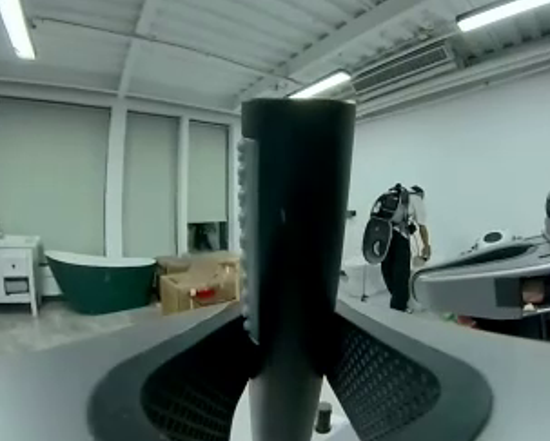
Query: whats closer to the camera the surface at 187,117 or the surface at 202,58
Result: surface at 202,58
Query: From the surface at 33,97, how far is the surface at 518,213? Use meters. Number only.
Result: 5.97
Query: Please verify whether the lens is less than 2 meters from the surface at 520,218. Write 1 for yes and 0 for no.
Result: 0
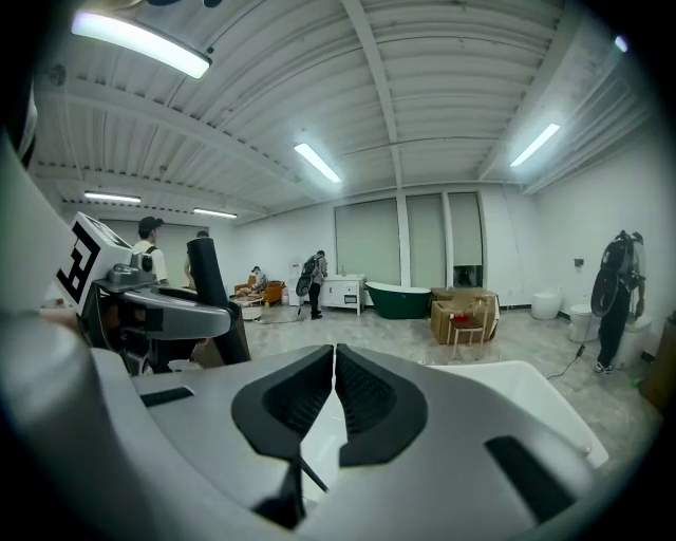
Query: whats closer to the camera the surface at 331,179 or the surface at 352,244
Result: surface at 331,179
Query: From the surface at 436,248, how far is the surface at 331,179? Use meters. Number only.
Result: 2.59
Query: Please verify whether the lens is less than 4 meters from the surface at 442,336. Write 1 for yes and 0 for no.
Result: 1
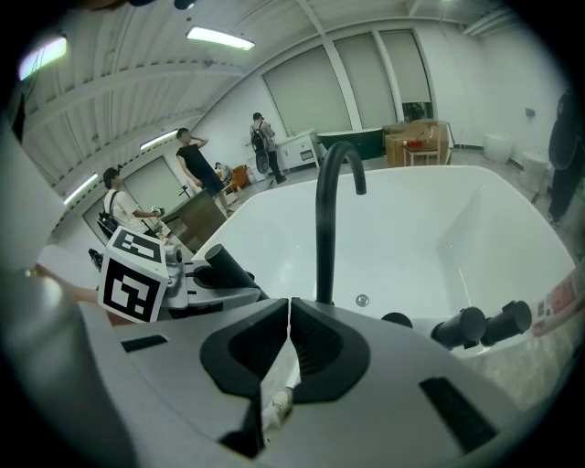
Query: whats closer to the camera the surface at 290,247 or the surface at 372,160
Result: surface at 290,247
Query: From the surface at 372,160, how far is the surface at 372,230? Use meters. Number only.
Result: 2.23
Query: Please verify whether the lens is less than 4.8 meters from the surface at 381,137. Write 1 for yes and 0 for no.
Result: 1
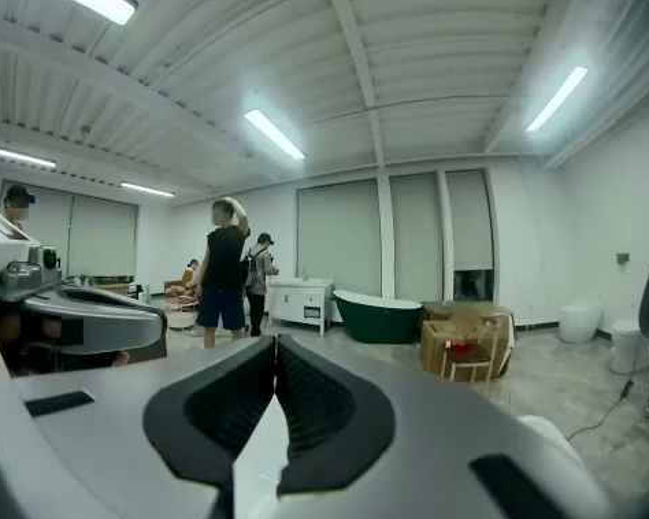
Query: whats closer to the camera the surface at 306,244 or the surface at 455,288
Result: surface at 455,288
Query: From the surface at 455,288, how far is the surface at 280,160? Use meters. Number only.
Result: 3.61
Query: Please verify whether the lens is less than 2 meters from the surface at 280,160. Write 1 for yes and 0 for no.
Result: 0
